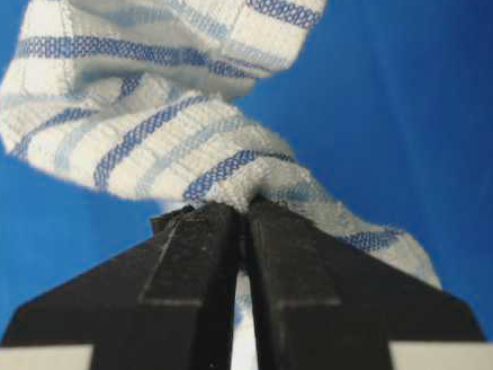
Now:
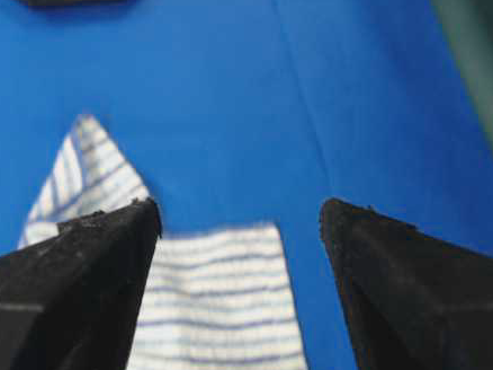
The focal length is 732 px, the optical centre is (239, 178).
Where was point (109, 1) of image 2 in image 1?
out of view
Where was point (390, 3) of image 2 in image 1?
out of view
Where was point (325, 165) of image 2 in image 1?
[366, 15]
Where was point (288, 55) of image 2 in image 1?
out of view
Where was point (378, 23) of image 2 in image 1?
out of view
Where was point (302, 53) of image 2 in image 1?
out of view
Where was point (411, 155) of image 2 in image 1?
out of view
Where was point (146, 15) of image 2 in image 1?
out of view
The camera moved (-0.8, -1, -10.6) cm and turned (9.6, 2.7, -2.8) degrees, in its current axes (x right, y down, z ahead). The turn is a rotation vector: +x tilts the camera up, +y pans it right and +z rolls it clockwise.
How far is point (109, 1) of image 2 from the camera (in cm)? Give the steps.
Match in image 1: out of view, so can't triangulate
Depth by eye ≈ 59.5 cm
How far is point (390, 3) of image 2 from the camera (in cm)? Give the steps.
Match in image 1: out of view, so can't triangulate
Depth by eye ≈ 62.7 cm
